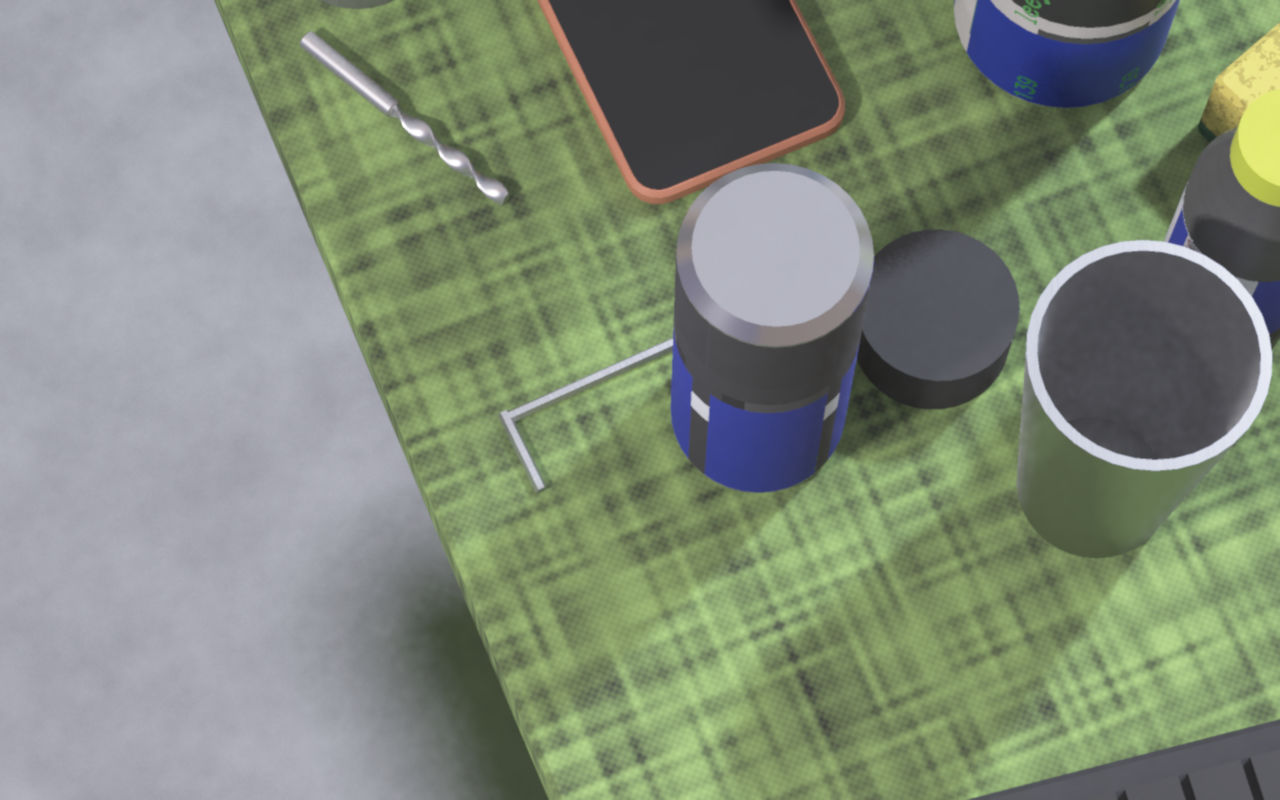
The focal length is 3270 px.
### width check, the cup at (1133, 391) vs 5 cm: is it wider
Yep.

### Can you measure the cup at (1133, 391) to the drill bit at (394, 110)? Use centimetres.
24.7 cm.

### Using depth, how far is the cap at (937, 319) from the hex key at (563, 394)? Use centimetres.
11.6 cm.

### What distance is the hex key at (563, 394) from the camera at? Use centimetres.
99.9 cm.

